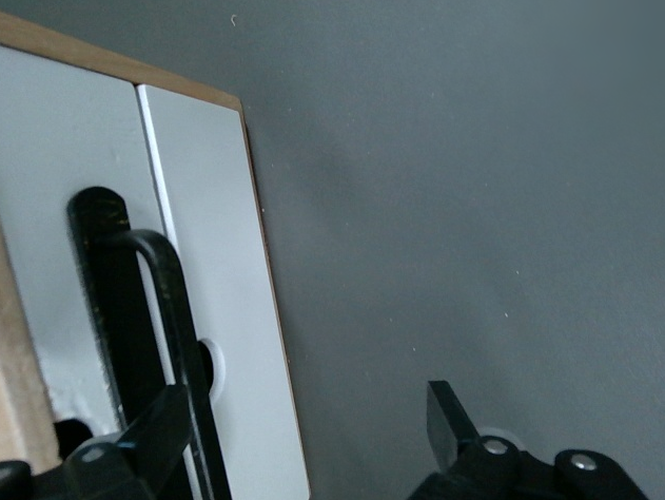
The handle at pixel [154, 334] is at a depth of 7.9in.
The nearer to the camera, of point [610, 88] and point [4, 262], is point [4, 262].
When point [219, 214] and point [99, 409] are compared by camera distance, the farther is point [219, 214].
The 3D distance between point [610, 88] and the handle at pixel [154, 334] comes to 11.8in.
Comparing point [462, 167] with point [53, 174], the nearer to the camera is point [53, 174].
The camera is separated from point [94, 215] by 6.9in.
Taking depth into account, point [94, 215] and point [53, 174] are 0.9in apart.
